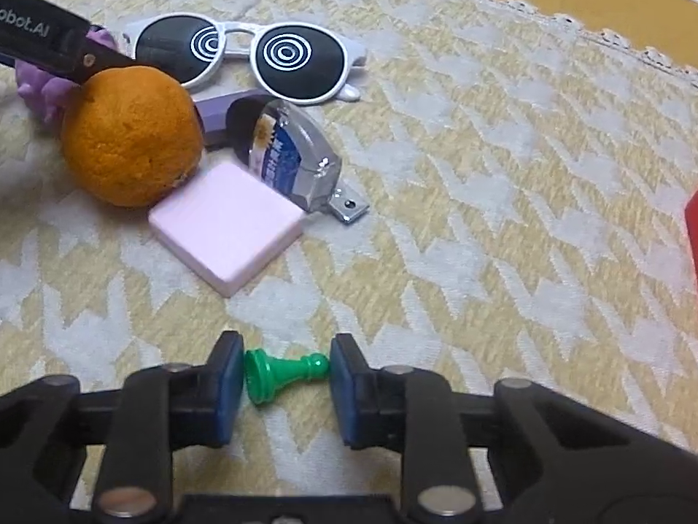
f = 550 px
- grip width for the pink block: 4 cm
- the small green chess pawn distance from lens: 15 cm
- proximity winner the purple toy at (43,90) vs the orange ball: the orange ball
